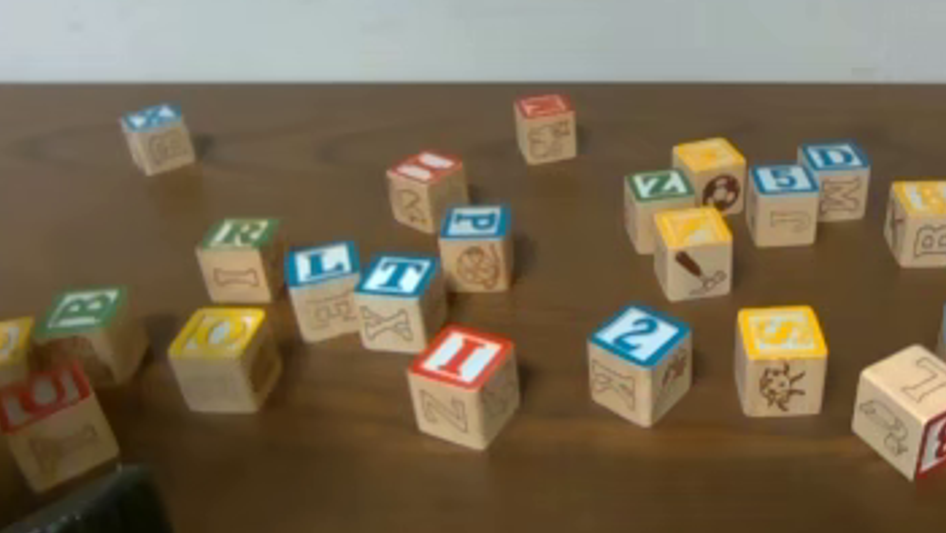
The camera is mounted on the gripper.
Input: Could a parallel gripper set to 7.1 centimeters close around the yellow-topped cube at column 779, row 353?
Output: yep
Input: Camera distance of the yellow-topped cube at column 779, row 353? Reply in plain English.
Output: The range from the camera to the yellow-topped cube at column 779, row 353 is 31.8 centimeters.
